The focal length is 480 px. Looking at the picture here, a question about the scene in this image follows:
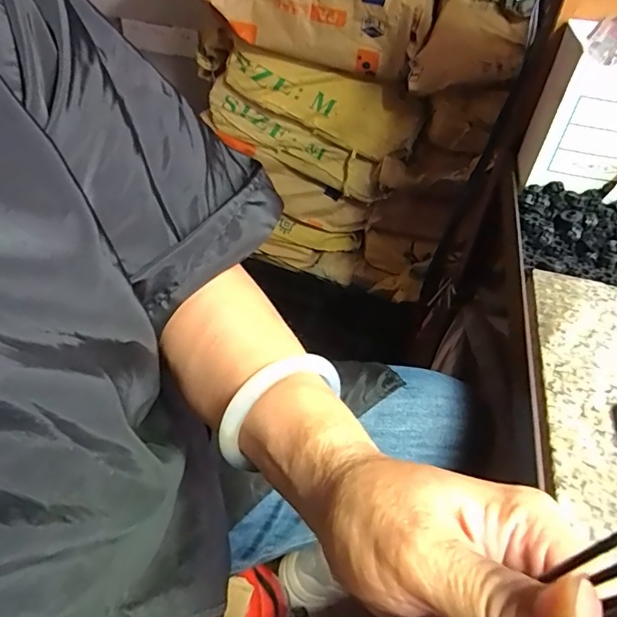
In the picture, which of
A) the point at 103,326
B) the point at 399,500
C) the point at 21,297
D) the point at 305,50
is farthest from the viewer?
the point at 305,50

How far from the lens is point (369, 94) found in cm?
100.7

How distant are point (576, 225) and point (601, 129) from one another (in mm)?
97

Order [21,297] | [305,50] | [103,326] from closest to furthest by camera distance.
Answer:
[21,297] < [103,326] < [305,50]

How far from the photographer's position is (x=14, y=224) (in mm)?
179

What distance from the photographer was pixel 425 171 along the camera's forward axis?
1000mm

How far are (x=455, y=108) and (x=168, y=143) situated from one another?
81.6 centimetres

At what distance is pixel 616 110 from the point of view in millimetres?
415

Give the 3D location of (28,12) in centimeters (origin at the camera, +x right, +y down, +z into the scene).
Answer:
(-10.2, -10.8, 17.2)

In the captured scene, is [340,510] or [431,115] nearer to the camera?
[340,510]

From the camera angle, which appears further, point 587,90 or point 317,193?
point 317,193

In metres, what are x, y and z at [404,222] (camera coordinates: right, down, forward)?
(0.244, -0.220, 1.186)

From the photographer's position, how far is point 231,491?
0.390 metres

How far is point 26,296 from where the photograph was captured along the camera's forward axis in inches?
7.35

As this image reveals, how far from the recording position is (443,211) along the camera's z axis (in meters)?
1.111

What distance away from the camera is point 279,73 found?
3.319 ft

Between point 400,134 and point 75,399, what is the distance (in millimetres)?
939

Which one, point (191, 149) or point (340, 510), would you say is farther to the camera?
point (191, 149)

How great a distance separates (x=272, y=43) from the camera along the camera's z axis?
0.940 metres

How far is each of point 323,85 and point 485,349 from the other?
0.649m

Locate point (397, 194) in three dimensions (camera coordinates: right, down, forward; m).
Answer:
(0.220, -0.280, 1.147)

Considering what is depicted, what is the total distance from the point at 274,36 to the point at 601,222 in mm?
759

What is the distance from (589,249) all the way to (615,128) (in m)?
0.122
